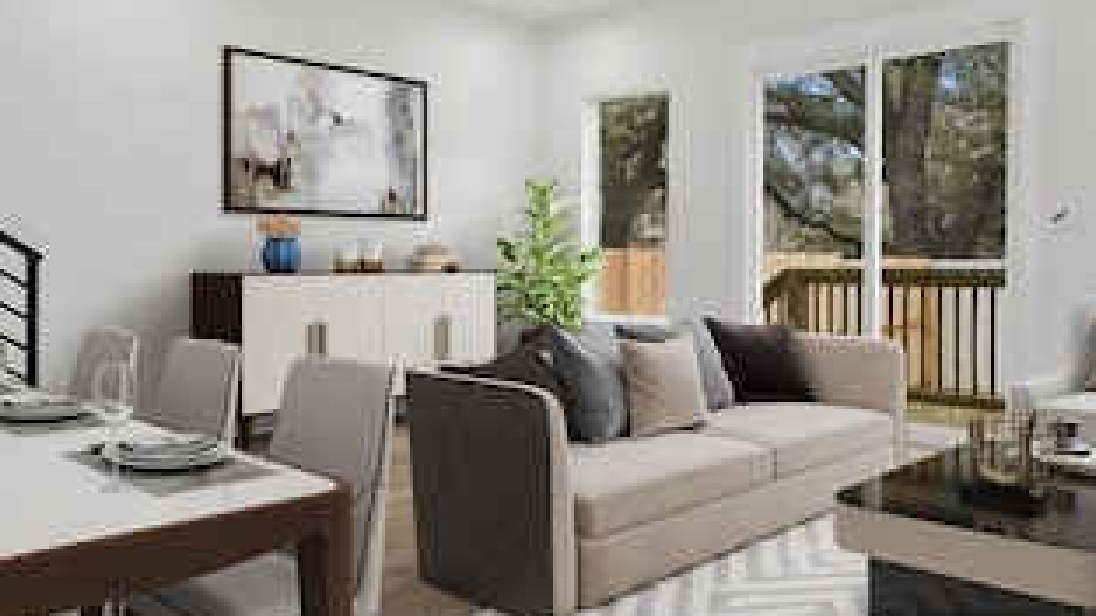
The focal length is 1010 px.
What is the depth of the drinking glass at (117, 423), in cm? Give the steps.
Edge pixels: (113, 361), (110, 475)
True size ~ 22.9 cm
Size in the image = sqrt((113 - 110)**2 + (475 - 361)**2) = 114 px
Distance = focal length * true size / size in the image = 1010 * 22.9 / 114 = 202.9 cm
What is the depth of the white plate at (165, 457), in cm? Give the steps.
Edge pixels: (99, 457), (232, 450)
True size ~ 22.3 cm
Size in the image = sqrt((232 - 99)**2 + (457 - 450)**2) = 133 px
Distance = focal length * true size / size in the image = 1010 * 22.3 / 133 = 169.3 cm
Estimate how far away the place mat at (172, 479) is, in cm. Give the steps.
Edge pixels: (70, 460), (279, 473)
True size ~ 34.8 cm
Size in the image = sqrt((279 - 70)**2 + (473 - 460)**2) = 209 px
Distance = focal length * true size / size in the image = 1010 * 34.8 / 209 = 168.2 cm
